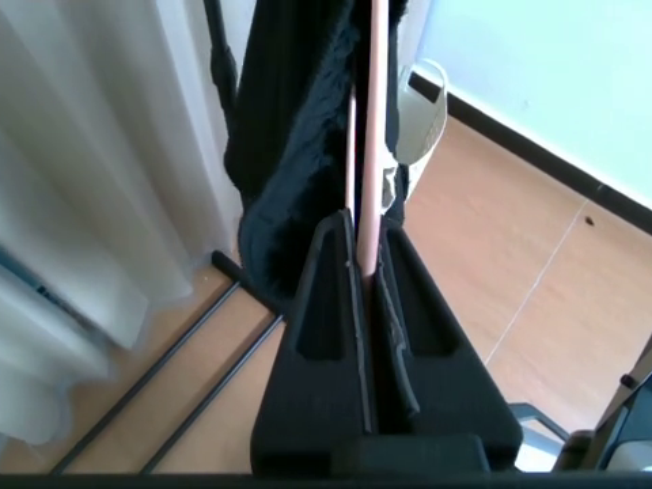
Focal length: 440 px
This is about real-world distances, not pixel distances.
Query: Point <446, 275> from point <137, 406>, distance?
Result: Approximately 0.96 metres
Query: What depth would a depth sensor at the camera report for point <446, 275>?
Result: Approximately 1.39 metres
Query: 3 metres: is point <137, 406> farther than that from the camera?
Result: No
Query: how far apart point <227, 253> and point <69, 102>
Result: Approximately 0.78 metres
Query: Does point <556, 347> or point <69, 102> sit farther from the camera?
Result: Point <556, 347>
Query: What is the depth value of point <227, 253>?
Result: Approximately 1.37 metres
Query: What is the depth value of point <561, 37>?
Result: Approximately 1.30 metres
